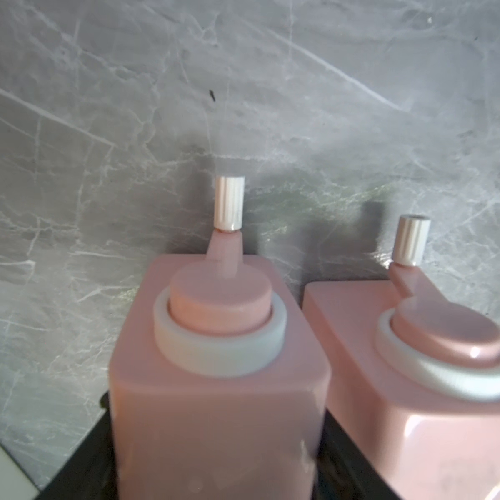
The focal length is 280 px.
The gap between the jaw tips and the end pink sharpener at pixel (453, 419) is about 65 mm.
